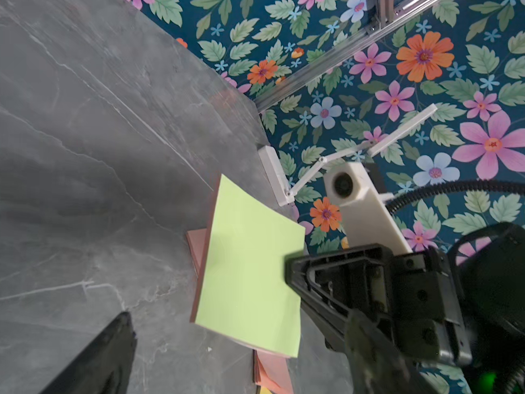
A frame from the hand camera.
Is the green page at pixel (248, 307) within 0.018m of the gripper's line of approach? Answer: no
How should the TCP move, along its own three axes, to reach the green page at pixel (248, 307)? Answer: right: 0.002m, down: 0.041m, forward: 0.038m
